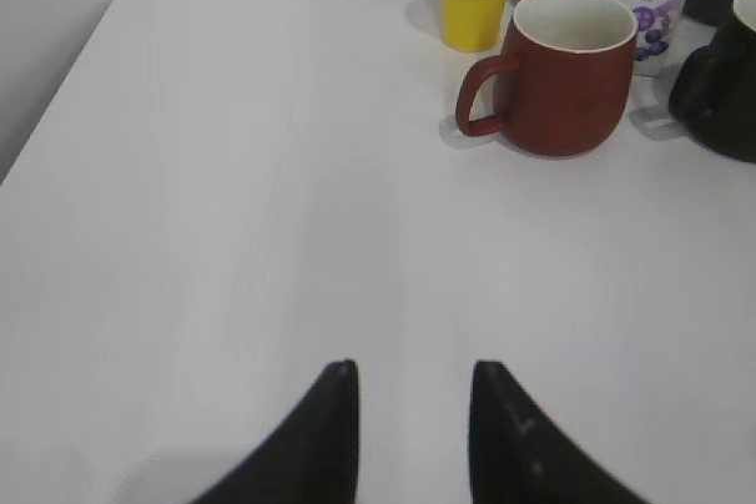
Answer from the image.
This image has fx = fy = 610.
Looking at the image, how far left or right of the fingertips is the handle near (505, 63), in mm? Return JSON. Use signs: + is left.
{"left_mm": -61}
please estimate depth for the handle near (505, 63)
In mm, please. Return JSON.
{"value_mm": 381}
